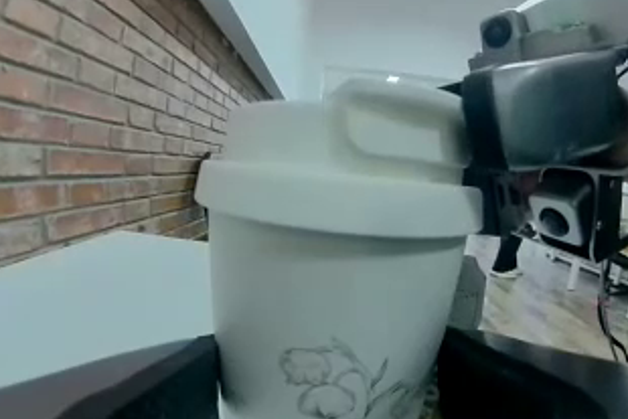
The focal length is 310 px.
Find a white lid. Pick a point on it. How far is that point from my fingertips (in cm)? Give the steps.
Where the fingertips would meet: pixel (347, 328), depth ~ 11.0 cm
White lid: pixel (367, 160), depth ~ 5.4 cm
Ahead = object depth - fingertip depth = 5.4 - 11.0 = -5.6 cm
Right of the fingertips ~ -0.1 cm
Down from the fingertips ~ -5.8 cm
Distance = sqrt(ahead**2 + right**2 + down**2) = sqrt((-5.6)**2 + (-0.1)**2 + (-5.8)**2) = 8.1 cm
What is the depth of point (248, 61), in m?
1.380
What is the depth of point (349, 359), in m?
0.060
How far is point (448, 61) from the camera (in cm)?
319.5
